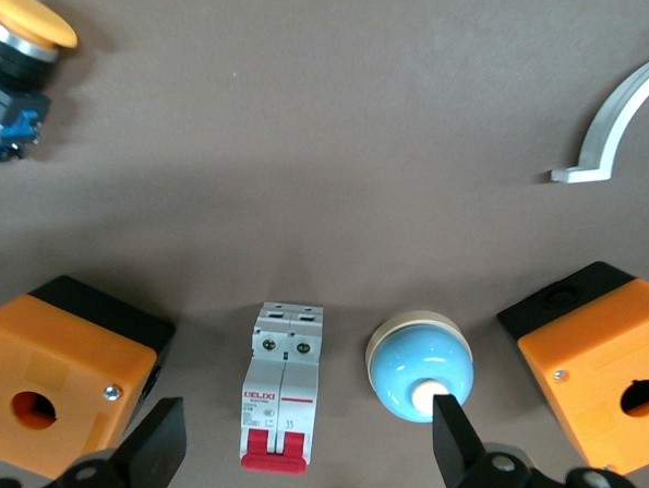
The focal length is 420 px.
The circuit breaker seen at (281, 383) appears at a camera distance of 20.3 cm.
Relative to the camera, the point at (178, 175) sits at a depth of 23.8 cm.
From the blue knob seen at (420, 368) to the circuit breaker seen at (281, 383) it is 7.6 cm.
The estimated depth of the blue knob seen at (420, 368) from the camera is 22.5 cm.
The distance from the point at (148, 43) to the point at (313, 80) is 8.7 cm.
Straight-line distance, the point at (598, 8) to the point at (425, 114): 9.9 cm.
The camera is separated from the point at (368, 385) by 27.0 cm.
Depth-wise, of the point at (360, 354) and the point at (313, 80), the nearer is the point at (313, 80).
